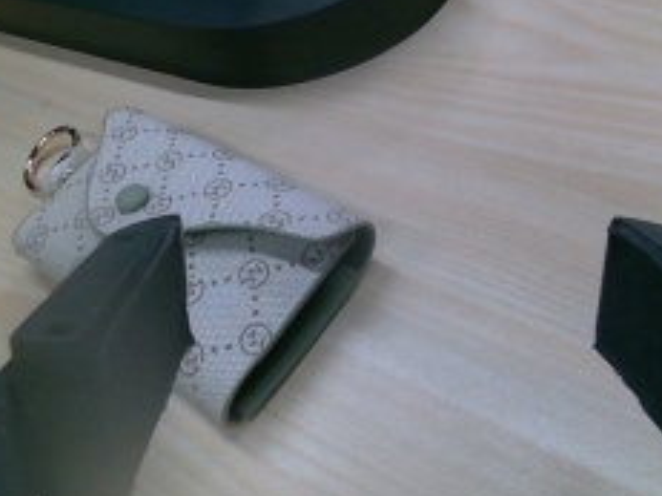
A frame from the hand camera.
Next: the spot at (216,139) or the spot at (537,133), which is closer to the camera?
Answer:
The spot at (537,133)
Next, the distance between the pouch @ (233,245) and the spot at (603,170).
Answer:
11.1 cm
Is it the pouch @ (233,245) or the spot at (608,311) that's farther from the camera?
Answer:
The pouch @ (233,245)
Work out how far the spot at (325,282) is from the camera's viewpoint.
Answer:
18.0 cm
